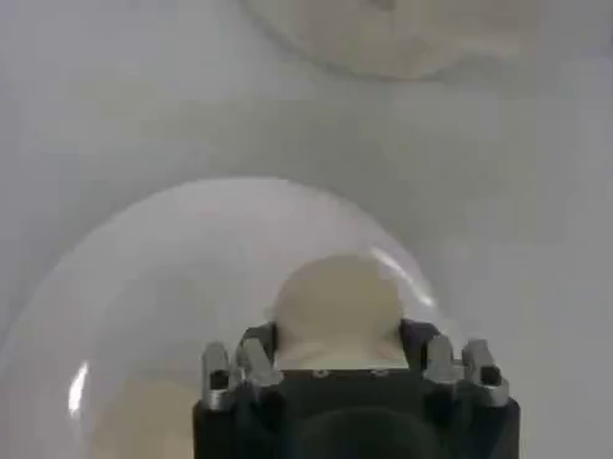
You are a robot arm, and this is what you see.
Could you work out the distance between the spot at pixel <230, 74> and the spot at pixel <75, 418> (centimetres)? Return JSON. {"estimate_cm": 26.1}
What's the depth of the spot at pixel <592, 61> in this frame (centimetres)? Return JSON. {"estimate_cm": 41.3}
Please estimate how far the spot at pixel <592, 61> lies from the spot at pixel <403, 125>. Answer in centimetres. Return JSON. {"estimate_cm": 24.1}
